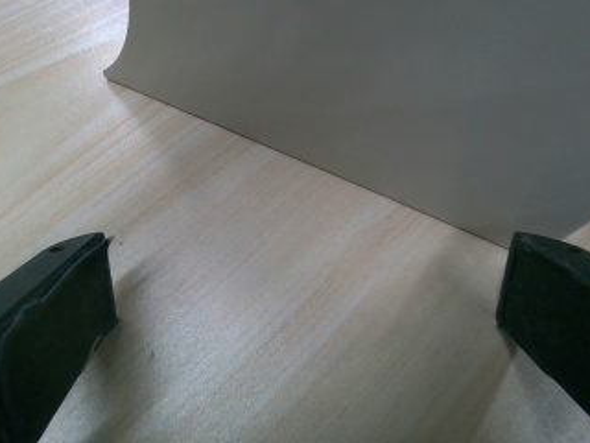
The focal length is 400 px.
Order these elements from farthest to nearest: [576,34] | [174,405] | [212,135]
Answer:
[212,135], [174,405], [576,34]

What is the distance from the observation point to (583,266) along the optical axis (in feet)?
0.24

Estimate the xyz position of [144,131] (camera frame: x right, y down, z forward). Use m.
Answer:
(-0.047, -0.028, 0.121)

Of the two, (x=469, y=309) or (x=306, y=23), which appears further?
(x=469, y=309)

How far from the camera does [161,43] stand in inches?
4.13

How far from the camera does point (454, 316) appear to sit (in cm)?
10.3

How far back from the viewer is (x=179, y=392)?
3.50 inches

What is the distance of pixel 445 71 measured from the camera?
0.08 m

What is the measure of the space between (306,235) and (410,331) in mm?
35

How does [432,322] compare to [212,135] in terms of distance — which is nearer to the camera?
[432,322]

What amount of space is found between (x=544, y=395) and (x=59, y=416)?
0.360 ft

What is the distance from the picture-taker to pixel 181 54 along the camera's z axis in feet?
0.34

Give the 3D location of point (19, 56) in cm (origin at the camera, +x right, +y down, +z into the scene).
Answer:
(-9.7, -5.8, 13.3)

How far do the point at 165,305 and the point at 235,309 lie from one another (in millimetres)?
18

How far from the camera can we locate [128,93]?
0.13 meters

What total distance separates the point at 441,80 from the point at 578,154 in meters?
0.03

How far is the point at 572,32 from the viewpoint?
6.5 cm

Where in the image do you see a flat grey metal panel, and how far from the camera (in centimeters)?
(389, 93), 8.8 centimeters
